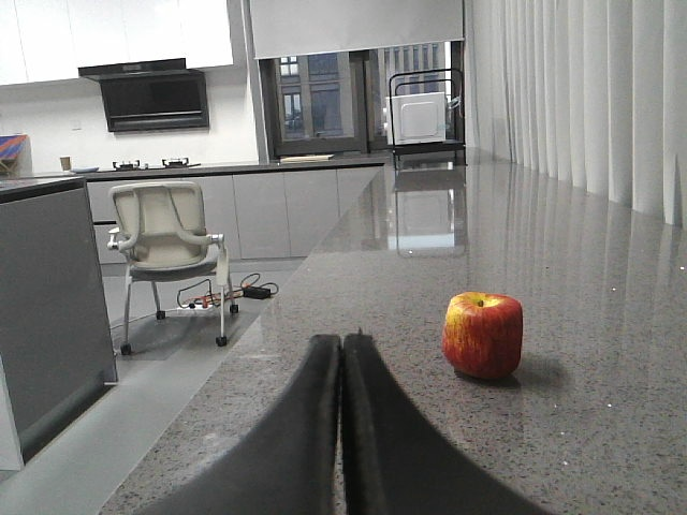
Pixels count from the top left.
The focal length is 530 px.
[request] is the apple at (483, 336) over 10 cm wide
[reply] No
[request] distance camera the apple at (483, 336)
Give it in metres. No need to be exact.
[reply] The camera is 0.42 m from the apple at (483, 336).
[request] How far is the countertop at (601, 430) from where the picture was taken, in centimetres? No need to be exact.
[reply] Around 36 cm.
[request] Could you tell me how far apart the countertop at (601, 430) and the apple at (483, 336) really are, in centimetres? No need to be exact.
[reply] About 10 cm apart.
